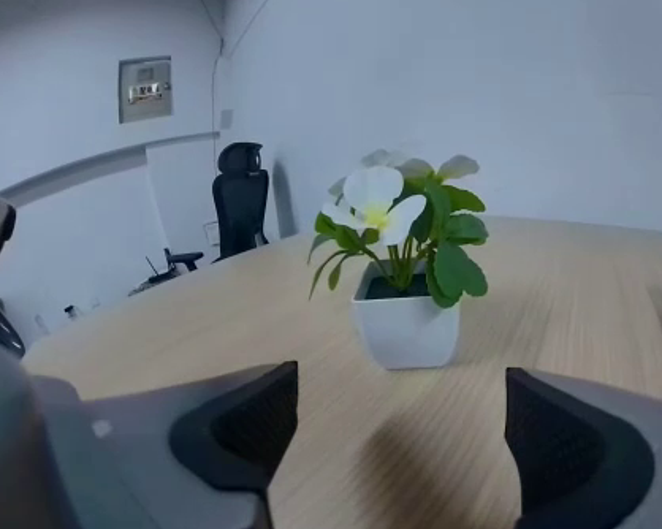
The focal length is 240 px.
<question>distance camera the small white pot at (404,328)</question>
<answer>142 millimetres</answer>
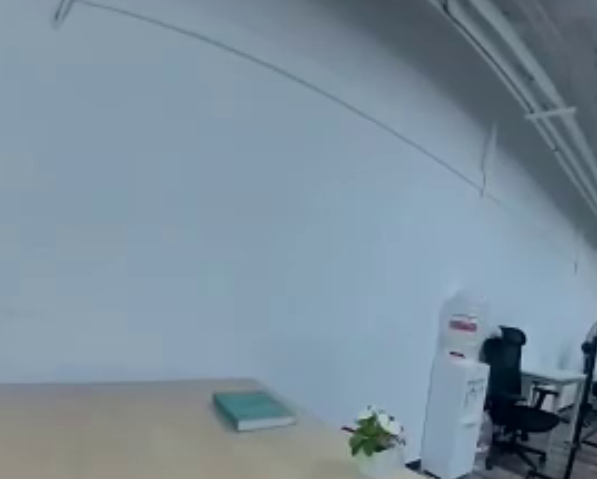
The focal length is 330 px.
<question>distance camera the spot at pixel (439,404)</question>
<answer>1813 millimetres</answer>
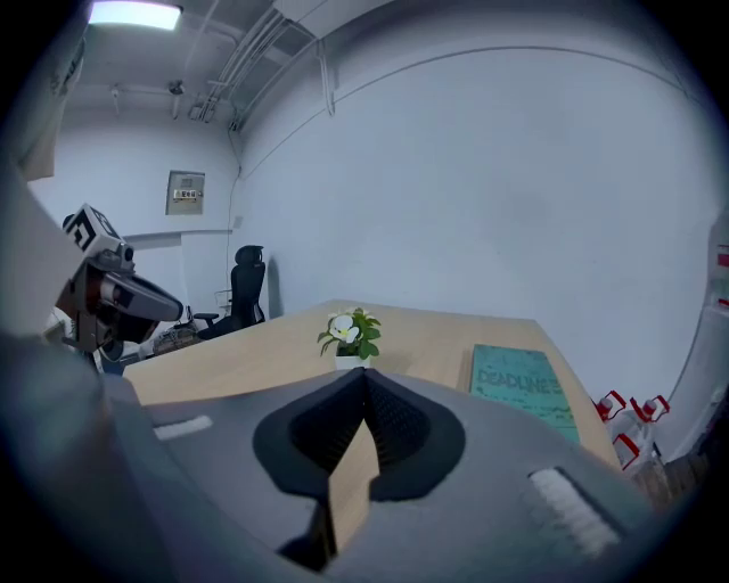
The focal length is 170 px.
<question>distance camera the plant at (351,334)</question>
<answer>294 millimetres</answer>
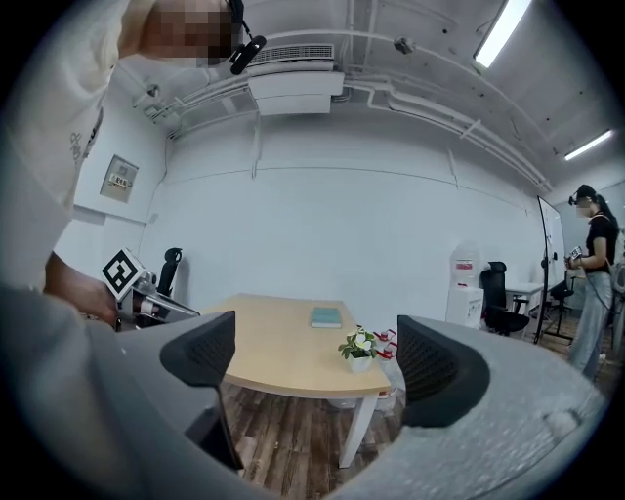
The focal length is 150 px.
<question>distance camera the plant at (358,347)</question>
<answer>386 millimetres</answer>
